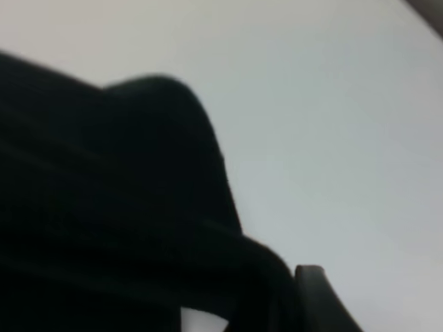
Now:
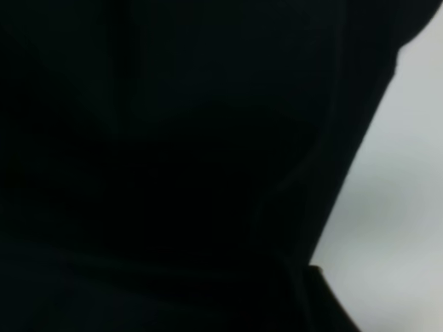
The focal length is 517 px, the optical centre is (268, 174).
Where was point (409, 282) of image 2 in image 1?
out of view
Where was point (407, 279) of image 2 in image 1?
out of view
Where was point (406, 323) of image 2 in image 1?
out of view
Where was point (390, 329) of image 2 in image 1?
out of view
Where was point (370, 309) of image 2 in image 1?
out of view
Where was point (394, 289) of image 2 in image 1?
out of view
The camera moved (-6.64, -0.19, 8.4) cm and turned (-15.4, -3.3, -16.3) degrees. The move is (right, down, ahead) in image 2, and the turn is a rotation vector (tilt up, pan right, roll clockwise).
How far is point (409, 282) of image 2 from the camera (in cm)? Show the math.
Match in image 1: out of view, so can't triangulate
Depth by eye ≈ 23.9 cm
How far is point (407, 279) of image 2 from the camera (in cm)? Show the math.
Match in image 1: out of view, so can't triangulate
Depth by eye ≈ 23.8 cm
